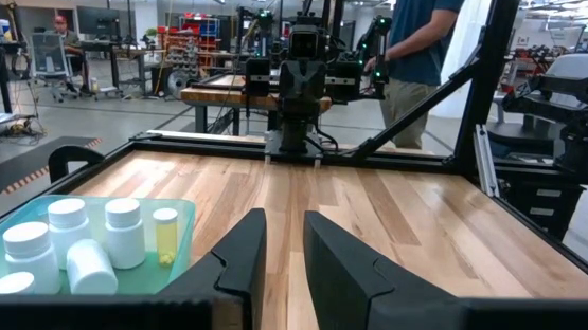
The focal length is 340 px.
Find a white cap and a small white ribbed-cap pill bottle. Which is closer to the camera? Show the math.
White cap: at (67, 213), depth ≈ 35.6 cm
Small white ribbed-cap pill bottle: at (92, 280), depth ≈ 31.6 cm
Compare the depths: 31.6 < 35.6
Answer: small white ribbed-cap pill bottle
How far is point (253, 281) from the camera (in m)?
0.066
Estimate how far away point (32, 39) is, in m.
4.969
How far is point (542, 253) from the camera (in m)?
0.459
